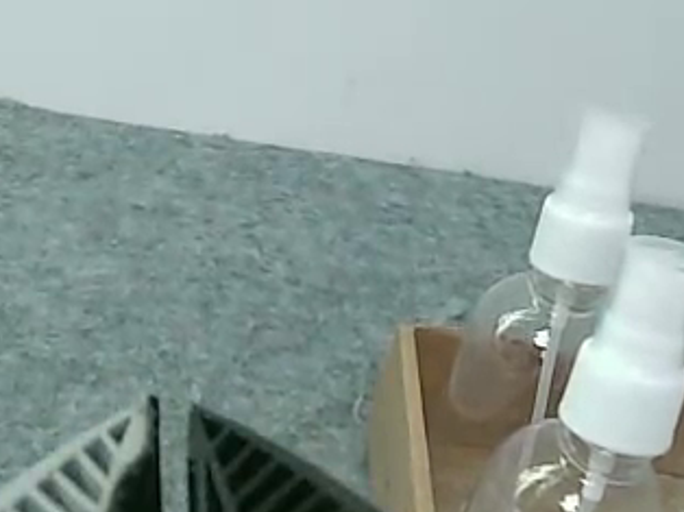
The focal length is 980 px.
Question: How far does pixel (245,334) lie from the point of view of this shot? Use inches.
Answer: Roughly 16.2 inches.

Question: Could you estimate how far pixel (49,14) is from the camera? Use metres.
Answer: Roughly 0.497 metres.

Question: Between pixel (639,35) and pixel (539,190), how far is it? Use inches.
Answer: Roughly 3.8 inches.

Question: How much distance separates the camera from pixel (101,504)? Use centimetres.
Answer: Roughly 10.7 centimetres.

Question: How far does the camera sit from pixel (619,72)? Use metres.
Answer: Roughly 0.534 metres.

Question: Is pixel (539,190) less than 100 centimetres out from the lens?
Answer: Yes.

